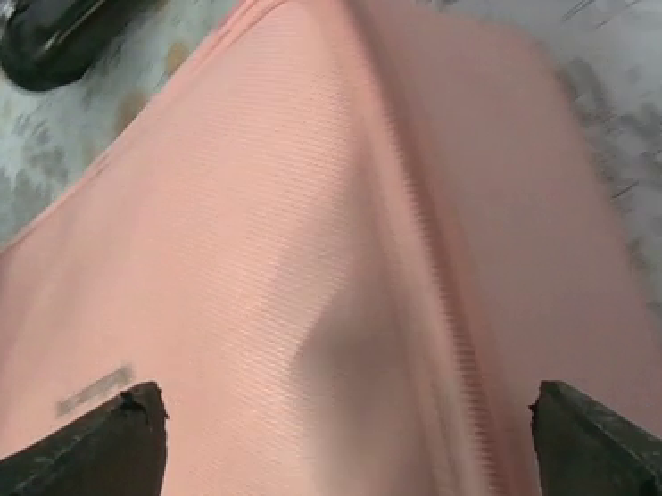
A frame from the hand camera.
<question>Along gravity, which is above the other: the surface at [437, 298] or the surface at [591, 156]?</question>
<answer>the surface at [437, 298]</answer>
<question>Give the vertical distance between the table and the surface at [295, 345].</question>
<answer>approx. 9.9 cm</answer>
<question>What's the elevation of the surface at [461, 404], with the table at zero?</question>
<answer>approx. 9.2 cm</answer>
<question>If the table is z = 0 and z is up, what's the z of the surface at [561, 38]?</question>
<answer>approx. 0.0 cm</answer>
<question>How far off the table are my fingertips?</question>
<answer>approx. 10.8 cm</answer>
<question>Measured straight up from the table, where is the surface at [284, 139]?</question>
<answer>approx. 9.6 cm</answer>
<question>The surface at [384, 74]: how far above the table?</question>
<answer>approx. 8.8 cm</answer>
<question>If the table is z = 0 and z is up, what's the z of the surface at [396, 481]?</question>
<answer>approx. 9.7 cm</answer>
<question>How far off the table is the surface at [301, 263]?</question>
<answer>approx. 9.8 cm</answer>
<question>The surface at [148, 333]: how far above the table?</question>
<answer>approx. 10.0 cm</answer>
